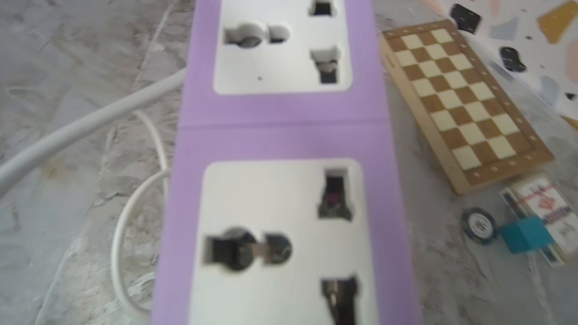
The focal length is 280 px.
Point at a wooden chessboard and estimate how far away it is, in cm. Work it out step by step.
Position in the image: (486, 144)
Edges: (420, 24), (506, 177)
Size in the image = √((506 − 420)² + (177 − 24)²) = 176 px
Physical size ≈ 23.8 cm
Depth = focal length × physical size ÷ size in the image = 280 × 23.8 ÷ 176 = 37.9 cm
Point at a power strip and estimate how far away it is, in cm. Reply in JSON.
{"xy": [286, 318], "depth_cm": 5.6}
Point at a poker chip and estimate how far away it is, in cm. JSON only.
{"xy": [478, 223], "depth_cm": 33.0}
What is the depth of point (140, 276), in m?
0.289
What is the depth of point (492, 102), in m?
0.374
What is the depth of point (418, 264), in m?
0.308
